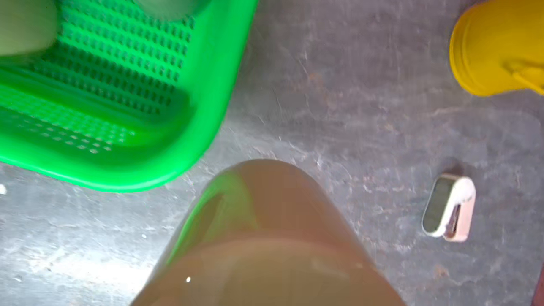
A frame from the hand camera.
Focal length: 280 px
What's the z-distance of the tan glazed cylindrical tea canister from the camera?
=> The depth is 6.1cm.
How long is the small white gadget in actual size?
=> 6.3cm or so.
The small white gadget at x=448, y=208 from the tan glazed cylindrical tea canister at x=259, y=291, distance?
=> I get 30.5cm.
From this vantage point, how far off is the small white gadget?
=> It's roughly 29.6cm from the lens.
